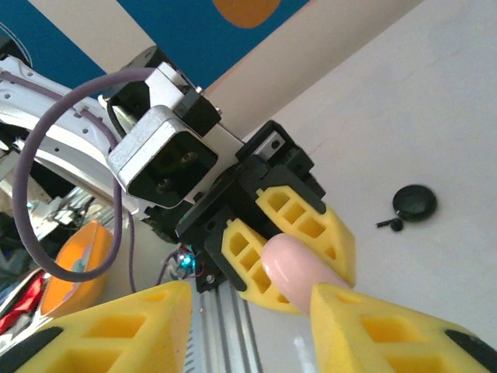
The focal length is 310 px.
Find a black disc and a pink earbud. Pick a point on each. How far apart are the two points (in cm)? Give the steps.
Black disc: pixel (415, 202), depth: about 36.1 cm
Pink earbud: pixel (293, 268), depth: about 12.4 cm
Offset in the image plane: about 18.2 cm
Depth offset = 36.1 - 12.4 = 23.7 cm
Distance = sqrt(offset in the image plane^2 + depth offset^2) = sqrt(18.2^2 + 23.7^2) = 29.9 cm
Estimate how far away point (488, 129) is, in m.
0.379
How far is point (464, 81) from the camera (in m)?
0.443
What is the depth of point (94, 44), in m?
0.617
